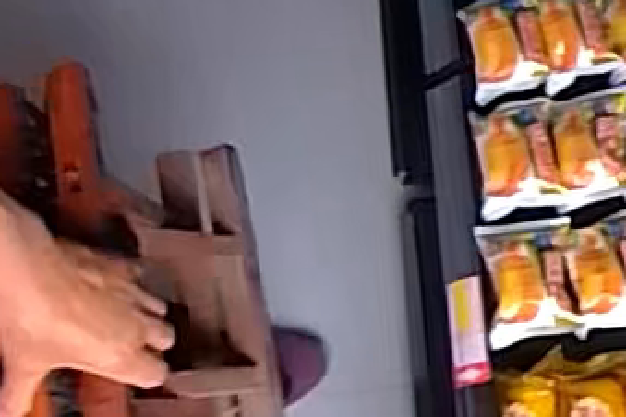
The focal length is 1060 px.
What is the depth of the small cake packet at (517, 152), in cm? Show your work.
Edge pixels: (507, 103), (524, 210)
Real size ≈ 9.6 cm
Apparent size = √((524 - 507)² + (210 - 103)²) = 108 px
Depth = focal length × real size / apparent size = 1060 × 9.6 / 108 = 94.2 cm
